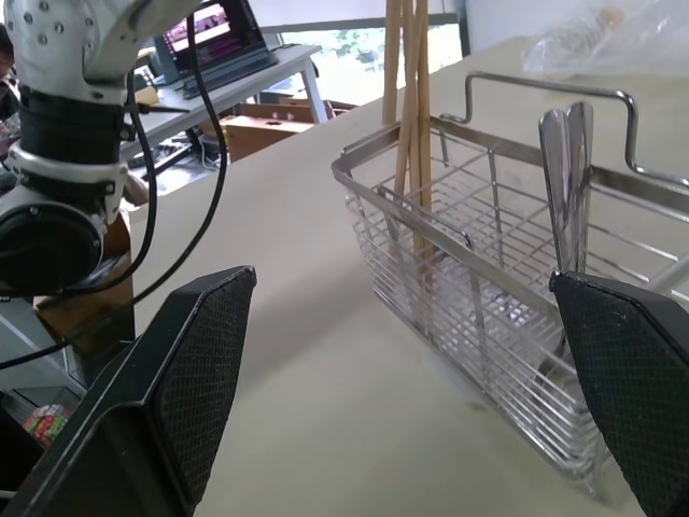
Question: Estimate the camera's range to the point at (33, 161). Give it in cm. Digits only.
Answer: 25.8

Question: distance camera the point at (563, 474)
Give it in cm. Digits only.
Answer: 22.5

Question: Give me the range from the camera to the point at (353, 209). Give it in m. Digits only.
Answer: 0.301

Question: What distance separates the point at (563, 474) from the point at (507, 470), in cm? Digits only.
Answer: 2.8

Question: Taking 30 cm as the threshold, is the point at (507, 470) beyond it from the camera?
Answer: Nope.

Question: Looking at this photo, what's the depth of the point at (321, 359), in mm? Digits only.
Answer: 337

